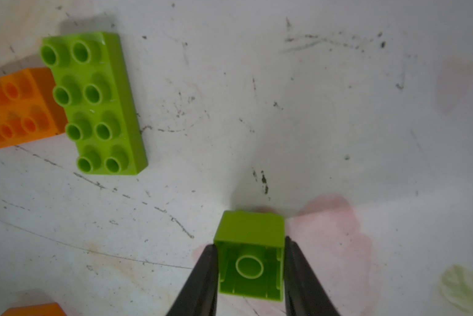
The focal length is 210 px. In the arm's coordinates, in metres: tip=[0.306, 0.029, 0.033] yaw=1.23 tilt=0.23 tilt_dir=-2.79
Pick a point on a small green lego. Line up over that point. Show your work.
Small green lego: pixel (250, 256)
Where the gripper would land: (249, 254)
Offset right in the picture ≈ 0.001 m
Offset up in the picture ≈ 0.001 m
Picture right, in the arm's axes = (cos(yaw), sin(yaw)) = (cos(1.23), sin(1.23)) = (0.334, 0.942)
Picture up, in the arm's axes = (-sin(yaw), cos(yaw)) = (-0.942, 0.334)
Move = offset right * picture right + offset up * picture up = 0.001 * (0.334, 0.942) + 0.001 * (-0.942, 0.334) = (-0.001, 0.001) m
New position = tip + move = (0.306, 0.029) + (-0.001, 0.001) = (0.305, 0.030) m
Length of the move = sqrt((-0.001)^2 + 0.001^2) = 0.001 m
Lined up already (within 0.02 m)? 0.001 < 0.02, so yes
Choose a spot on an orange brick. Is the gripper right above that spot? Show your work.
Orange brick: pixel (3, 109)
Where the gripper would land: (249, 254)
Offset right in the picture ≈ -0.128 m
Offset up in the picture ≈ 0.058 m
Picture right, in the arm's axes = (cos(yaw), sin(yaw)) = (cos(1.23), sin(1.23)) = (0.334, 0.942)
Picture up, in the arm's axes = (-sin(yaw), cos(yaw)) = (-0.942, 0.334)
Move = offset right * picture right + offset up * picture up = -0.128 * (0.334, 0.942) + 0.058 * (-0.942, 0.334) = (-0.097, -0.101) m
New position = tip + move = (0.306, 0.029) + (-0.097, -0.101) = (0.209, -0.072) m
Length of the move = sqrt((-0.097)^2 + (-0.101)^2) = 0.140 m
Lined up (within 0.02 m)? 0.140 >= 0.02, so no
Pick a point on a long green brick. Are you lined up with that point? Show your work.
Long green brick: pixel (96, 104)
Where the gripper would land: (249, 254)
Offset right in the picture ≈ -0.069 m
Offset up in the picture ≈ 0.063 m
Picture right, in the arm's axes = (cos(yaw), sin(yaw)) = (cos(1.23), sin(1.23)) = (0.334, 0.942)
Picture up, in the arm's axes = (-sin(yaw), cos(yaw)) = (-0.942, 0.334)
Move = offset right * picture right + offset up * picture up = -0.069 * (0.334, 0.942) + 0.063 * (-0.942, 0.334) = (-0.082, -0.044) m
New position = tip + move = (0.306, 0.029) + (-0.082, -0.044) = (0.224, -0.015) m
Length of the move = sqrt((-0.082)^2 + (-0.044)^2) = 0.093 m
Lined up (within 0.02 m)? 0.093 >= 0.02, so no
